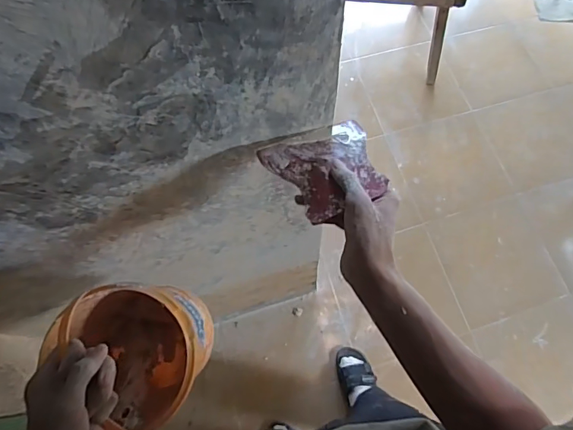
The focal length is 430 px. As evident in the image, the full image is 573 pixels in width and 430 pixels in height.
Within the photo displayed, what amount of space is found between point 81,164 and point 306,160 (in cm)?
21.6

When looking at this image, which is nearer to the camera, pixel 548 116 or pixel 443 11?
pixel 443 11

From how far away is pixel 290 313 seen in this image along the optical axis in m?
1.48

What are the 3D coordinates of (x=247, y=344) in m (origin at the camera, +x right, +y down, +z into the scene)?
(-0.116, 0.411, 1.472)

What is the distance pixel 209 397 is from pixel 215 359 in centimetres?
10.7

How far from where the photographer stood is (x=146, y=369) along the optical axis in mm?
565

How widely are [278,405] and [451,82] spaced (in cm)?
137.8

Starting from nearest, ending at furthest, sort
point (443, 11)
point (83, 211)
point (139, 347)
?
point (83, 211) → point (139, 347) → point (443, 11)

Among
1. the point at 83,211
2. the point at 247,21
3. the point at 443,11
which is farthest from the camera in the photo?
the point at 443,11

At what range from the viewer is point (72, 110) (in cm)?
35.7

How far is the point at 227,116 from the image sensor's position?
41.6cm

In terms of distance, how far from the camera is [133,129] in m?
0.40

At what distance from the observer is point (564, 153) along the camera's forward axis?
1630mm

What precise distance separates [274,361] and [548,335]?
92.7cm

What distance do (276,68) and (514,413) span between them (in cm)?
36.8

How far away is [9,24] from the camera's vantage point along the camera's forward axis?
0.885 feet

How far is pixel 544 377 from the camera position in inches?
54.89

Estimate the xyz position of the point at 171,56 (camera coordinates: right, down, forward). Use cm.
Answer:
(-8.5, -12.1, 32.6)

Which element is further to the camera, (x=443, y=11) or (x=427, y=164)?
(x=427, y=164)

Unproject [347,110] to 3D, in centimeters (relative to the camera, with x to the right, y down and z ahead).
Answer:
(23.9, -40.7, 160.9)

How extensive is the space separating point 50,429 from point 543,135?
1.78m

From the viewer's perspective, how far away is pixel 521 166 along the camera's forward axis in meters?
1.58

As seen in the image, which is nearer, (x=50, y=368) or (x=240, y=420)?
(x=50, y=368)
